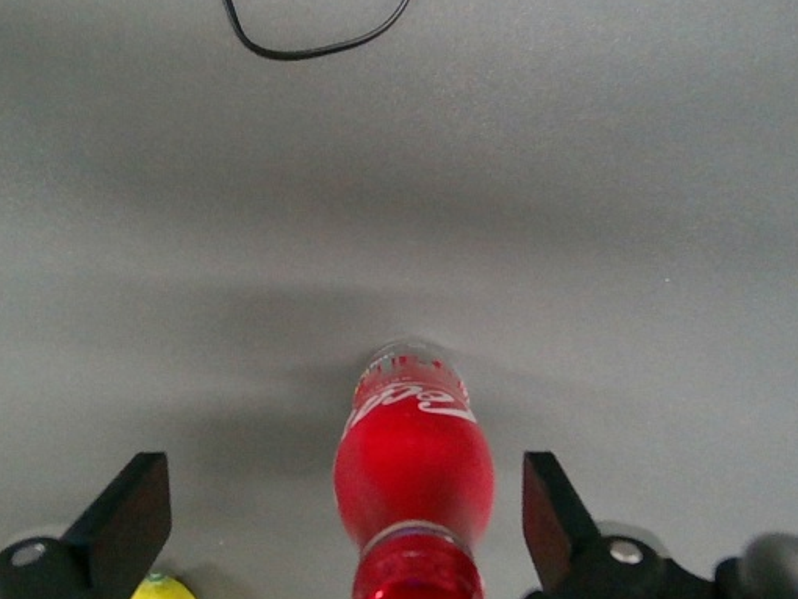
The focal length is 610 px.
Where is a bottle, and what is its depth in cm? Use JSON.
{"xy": [412, 460], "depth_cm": 16.0}
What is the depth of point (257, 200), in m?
0.286
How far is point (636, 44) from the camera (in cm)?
27.6
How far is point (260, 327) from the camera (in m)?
0.290
